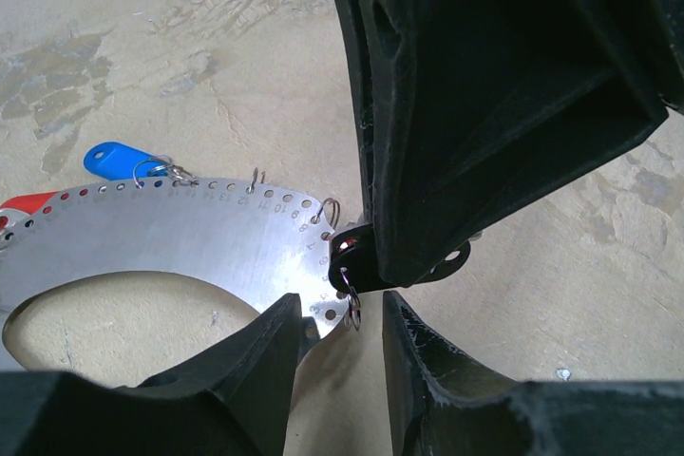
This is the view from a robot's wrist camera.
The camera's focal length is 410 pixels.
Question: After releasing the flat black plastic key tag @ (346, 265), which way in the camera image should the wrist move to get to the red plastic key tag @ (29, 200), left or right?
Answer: left

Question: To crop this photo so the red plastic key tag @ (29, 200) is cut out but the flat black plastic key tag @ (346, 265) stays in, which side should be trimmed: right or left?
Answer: left

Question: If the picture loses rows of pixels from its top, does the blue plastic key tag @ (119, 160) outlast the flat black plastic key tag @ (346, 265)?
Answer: no

